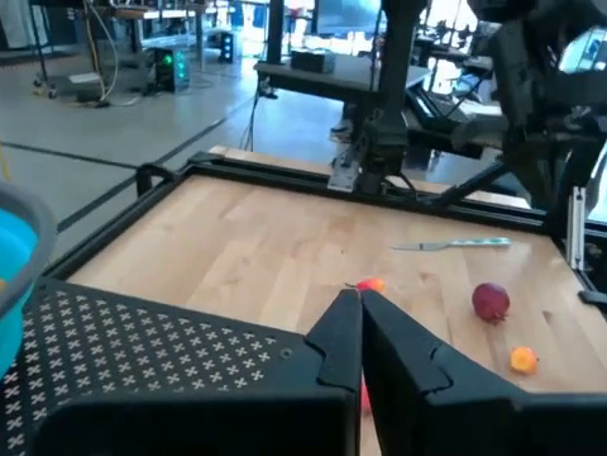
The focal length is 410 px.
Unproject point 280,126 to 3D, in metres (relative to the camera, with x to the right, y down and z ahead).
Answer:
(-0.235, -1.040, 4.207)

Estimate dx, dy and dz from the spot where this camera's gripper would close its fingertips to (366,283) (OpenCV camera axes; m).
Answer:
(0.071, 0.054, 0.444)

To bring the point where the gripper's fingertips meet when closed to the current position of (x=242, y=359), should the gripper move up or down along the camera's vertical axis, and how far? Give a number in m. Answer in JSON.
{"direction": "down", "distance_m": 0.066}

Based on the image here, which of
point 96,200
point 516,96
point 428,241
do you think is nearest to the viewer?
point 516,96

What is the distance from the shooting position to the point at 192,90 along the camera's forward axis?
5155 millimetres

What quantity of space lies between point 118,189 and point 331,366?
2.897 metres

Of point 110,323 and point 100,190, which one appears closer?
point 110,323

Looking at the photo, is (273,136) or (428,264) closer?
(428,264)

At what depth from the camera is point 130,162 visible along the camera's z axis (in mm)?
3079

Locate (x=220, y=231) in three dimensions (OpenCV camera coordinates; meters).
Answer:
(-0.133, 0.005, 0.668)

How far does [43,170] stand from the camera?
9.265ft

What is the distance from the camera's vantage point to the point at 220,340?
0.281 meters

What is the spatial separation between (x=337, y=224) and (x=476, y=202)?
318mm

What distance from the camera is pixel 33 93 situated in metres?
4.378

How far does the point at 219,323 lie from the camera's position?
0.964ft

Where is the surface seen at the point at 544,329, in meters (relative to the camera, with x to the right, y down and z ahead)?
(0.322, 0.136, 0.531)

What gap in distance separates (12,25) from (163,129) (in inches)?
131.40

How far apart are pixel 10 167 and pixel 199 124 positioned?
5.479ft

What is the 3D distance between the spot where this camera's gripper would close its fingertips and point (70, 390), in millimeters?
208

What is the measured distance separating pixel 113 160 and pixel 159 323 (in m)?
3.149

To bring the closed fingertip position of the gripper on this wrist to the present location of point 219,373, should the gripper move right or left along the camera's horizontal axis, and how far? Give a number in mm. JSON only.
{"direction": "left", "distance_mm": 67}

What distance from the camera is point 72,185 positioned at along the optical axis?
8.733 feet

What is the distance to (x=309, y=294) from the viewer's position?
0.549 meters

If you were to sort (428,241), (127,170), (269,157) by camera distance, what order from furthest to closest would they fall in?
(127,170) > (269,157) > (428,241)

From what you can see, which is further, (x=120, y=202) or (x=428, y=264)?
(x=120, y=202)

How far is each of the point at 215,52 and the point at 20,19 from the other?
2.418 meters

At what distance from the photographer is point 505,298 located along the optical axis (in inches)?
20.47
